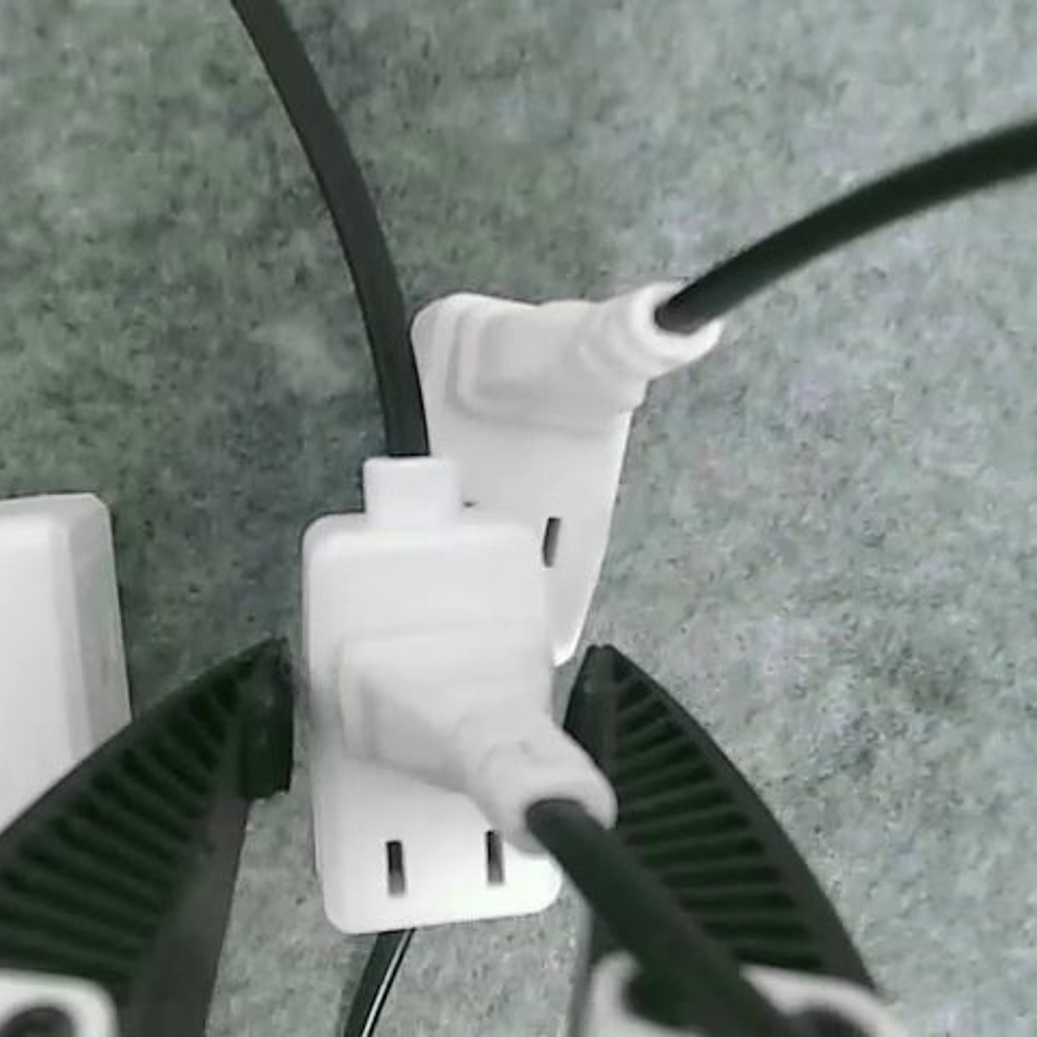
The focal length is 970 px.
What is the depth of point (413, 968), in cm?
16.1
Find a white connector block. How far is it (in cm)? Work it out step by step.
Location: (424, 593)
Opposite edges: (440, 461), (469, 918)
Size in pixels = sqrt((469 - 440)^2 + (918 - 461)^2) = 458 px
True size: about 5.3 cm
Distance = focal length * true size / size in pixels = 970 * 5.3 / 458 = 11.2 cm
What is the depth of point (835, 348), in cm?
16.0
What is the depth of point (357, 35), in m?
0.144
